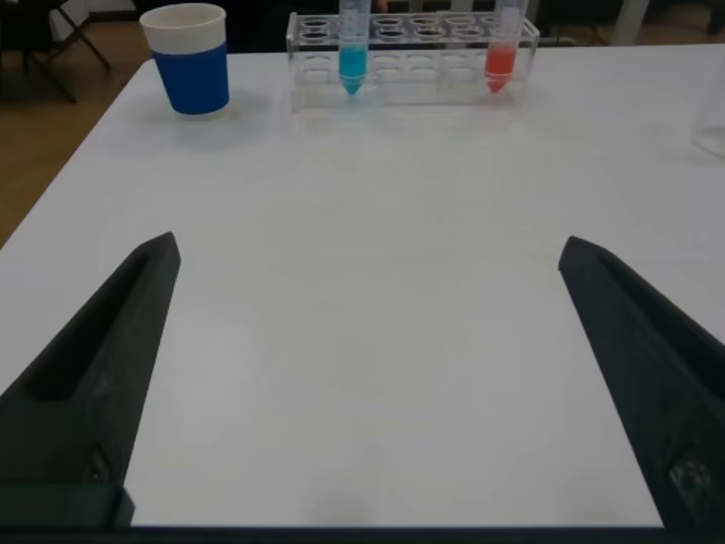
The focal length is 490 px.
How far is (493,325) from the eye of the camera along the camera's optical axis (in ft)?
0.970

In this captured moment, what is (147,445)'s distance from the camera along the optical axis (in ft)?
0.766

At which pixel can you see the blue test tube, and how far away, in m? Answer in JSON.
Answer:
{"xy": [349, 47], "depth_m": 0.464}

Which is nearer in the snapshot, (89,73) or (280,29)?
(280,29)

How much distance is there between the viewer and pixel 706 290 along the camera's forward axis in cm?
32.2

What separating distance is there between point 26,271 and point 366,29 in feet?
1.159

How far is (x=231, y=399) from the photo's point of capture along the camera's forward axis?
0.832 ft

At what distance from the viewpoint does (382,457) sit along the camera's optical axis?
235mm

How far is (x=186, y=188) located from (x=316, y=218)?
116mm

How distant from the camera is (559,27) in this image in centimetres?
287.5

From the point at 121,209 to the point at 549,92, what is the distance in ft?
1.453

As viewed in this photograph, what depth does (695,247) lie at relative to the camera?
1.158 ft

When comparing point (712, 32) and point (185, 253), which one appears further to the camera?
point (712, 32)

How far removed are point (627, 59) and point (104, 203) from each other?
1.986ft

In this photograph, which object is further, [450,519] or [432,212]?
[432,212]

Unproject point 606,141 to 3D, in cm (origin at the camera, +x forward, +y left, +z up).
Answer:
(45.8, -22.2, 12.0)

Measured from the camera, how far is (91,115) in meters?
2.008

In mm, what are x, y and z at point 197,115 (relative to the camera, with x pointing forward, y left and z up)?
(481, 168, 158)
